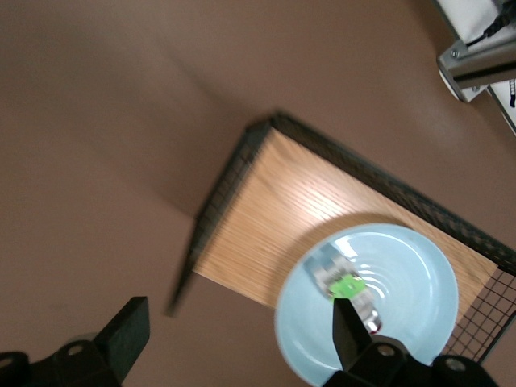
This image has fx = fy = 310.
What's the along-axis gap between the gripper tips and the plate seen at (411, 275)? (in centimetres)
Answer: about 15.4 centimeters
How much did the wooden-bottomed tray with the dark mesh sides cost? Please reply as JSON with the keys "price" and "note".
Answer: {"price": null, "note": "The photo can't show what the tray cost."}
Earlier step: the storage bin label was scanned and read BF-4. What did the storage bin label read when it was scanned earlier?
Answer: The storage bin label read BF-4.
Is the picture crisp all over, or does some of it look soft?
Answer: Somewhat soft and blurry
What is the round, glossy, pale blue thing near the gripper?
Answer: A plate or shallow bowl
